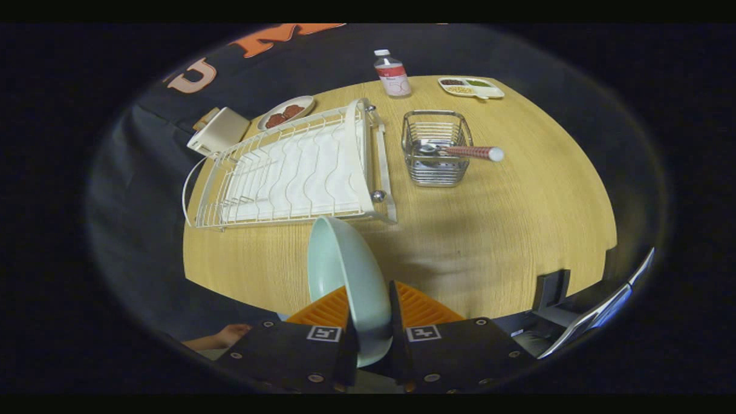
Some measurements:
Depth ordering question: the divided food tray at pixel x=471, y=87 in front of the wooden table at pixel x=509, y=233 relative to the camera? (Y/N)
N

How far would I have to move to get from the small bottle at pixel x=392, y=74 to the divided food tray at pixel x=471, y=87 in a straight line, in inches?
7.3 in

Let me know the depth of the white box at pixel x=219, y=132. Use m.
0.439 m

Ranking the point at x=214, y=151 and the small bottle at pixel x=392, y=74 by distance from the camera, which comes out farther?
the point at x=214, y=151

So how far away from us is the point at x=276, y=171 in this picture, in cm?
38.6 cm

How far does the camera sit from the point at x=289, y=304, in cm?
27.7 cm

